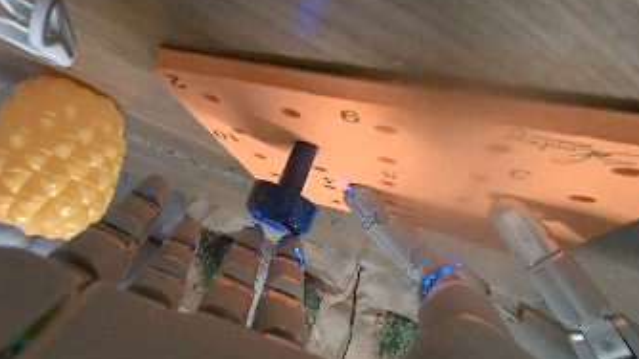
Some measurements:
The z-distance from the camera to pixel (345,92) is 16.2 centimetres.
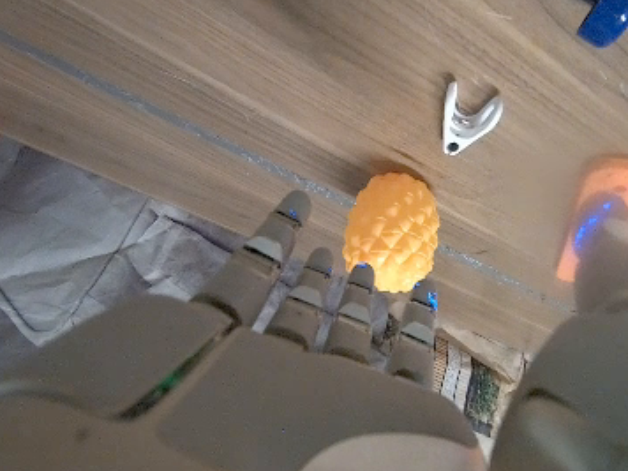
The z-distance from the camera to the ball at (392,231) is 30.8 centimetres.
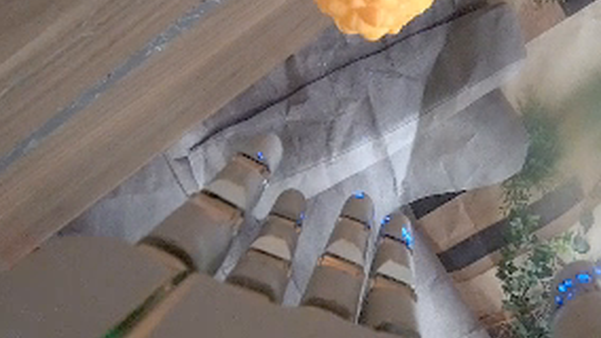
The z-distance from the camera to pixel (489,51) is 54.6 centimetres.
